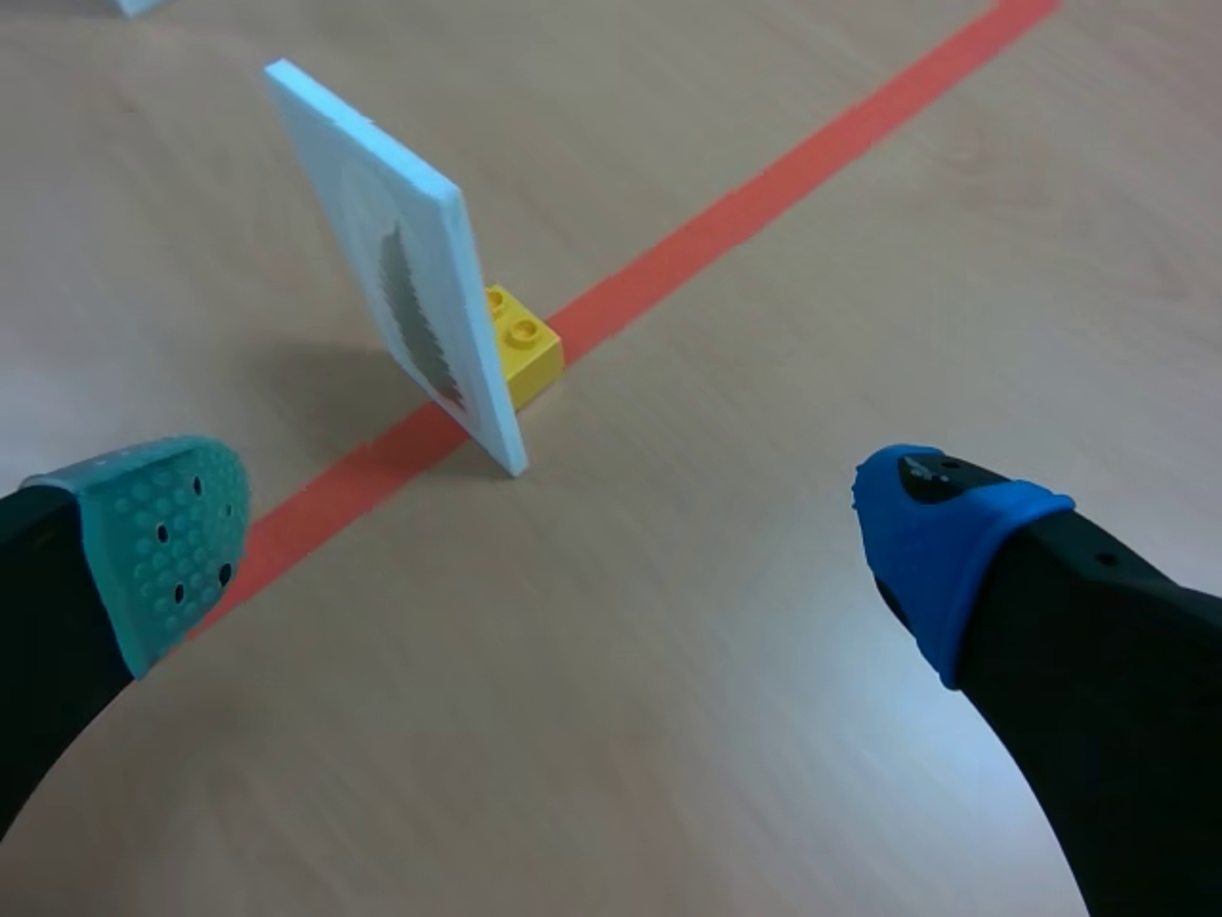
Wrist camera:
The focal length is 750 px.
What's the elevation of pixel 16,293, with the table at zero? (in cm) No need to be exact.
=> 0 centimeters
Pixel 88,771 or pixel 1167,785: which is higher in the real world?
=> Pixel 1167,785
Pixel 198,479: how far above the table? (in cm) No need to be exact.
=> 13 centimeters
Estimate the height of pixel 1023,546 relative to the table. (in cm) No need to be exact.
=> 14 centimeters
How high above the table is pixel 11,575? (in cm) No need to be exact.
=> 15 centimeters
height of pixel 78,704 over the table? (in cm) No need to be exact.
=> 14 centimeters
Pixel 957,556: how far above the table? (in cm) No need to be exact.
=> 13 centimeters
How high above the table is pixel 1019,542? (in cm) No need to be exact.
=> 14 centimeters
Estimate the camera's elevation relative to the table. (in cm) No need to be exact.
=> 22 centimeters
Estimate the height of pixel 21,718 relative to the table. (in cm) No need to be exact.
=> 14 centimeters
